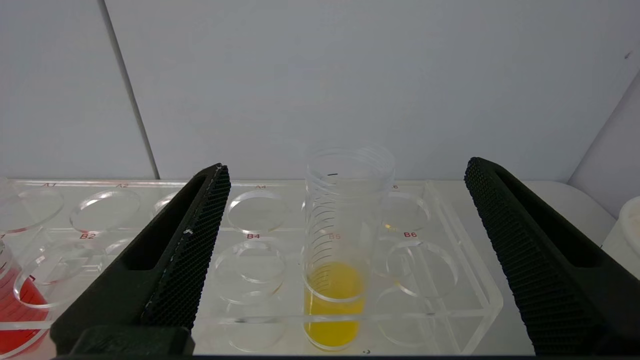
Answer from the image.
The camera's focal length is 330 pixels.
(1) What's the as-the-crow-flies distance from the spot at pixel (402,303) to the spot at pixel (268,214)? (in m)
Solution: 0.119 m
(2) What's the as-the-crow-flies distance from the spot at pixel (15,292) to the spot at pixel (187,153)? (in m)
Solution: 0.160 m
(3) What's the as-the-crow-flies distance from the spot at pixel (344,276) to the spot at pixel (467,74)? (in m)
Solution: 0.195 m
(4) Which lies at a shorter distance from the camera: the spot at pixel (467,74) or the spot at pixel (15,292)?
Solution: the spot at pixel (15,292)
